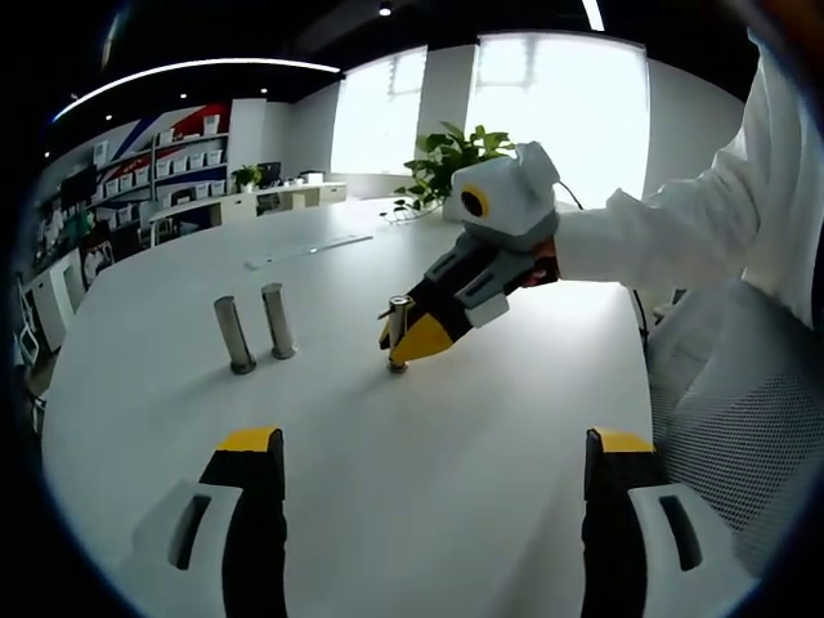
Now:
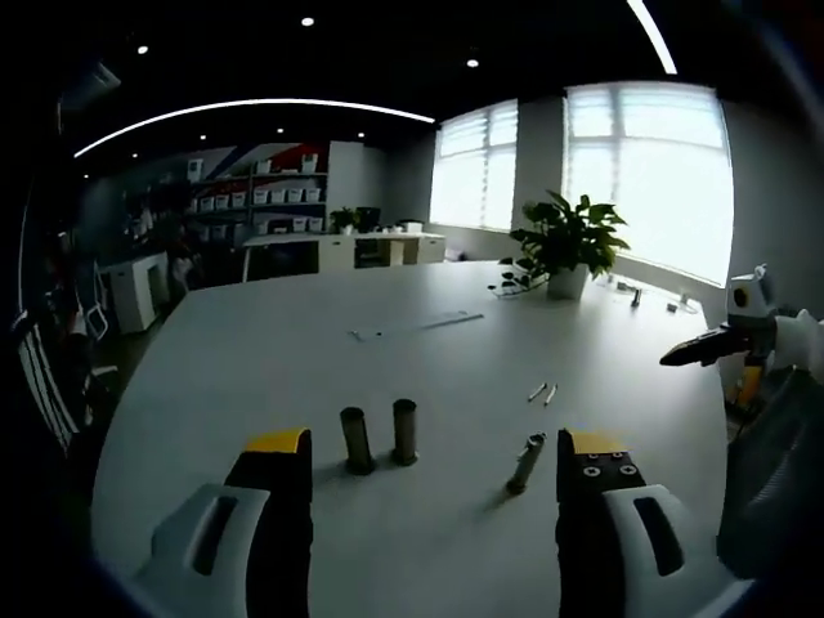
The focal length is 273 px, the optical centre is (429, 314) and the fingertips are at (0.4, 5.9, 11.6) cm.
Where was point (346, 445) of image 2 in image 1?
[226, 347]
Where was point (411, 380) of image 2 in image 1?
[297, 295]
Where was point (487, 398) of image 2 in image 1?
[368, 297]
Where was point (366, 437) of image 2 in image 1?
[242, 332]
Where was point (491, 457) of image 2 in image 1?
[369, 346]
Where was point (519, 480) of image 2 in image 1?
[398, 361]
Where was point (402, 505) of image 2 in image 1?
[280, 394]
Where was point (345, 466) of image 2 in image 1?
[230, 369]
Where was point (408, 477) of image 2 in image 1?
[287, 368]
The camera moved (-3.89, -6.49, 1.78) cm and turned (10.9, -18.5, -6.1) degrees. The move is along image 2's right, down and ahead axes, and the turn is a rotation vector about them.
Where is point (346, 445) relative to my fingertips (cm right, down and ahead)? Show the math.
Same point in image 1: (226, 347)
Lens distortion: too large to triangulate
Depth ≈ 20.1 cm
Right of the camera ≈ -6.9 cm
Down from the camera ≈ 10.9 cm
From the fingertips = (right, down, depth) - fingertips = (-6.9, 10.9, 20.1) - (0.4, 5.9, 11.6) = (-7.3, 5.0, 8.5) cm
Between the fingers? no
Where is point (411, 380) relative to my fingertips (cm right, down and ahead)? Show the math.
Same point in image 1: (297, 295)
Lens distortion: too large to triangulate
Depth ≈ 35.9 cm
Right of the camera ≈ -2.4 cm
Down from the camera ≈ 8.9 cm
From the fingertips = (right, down, depth) - fingertips = (-2.4, 8.9, 35.9) - (0.4, 5.9, 11.6) = (-2.8, 3.0, 24.3) cm
Between the fingers? no
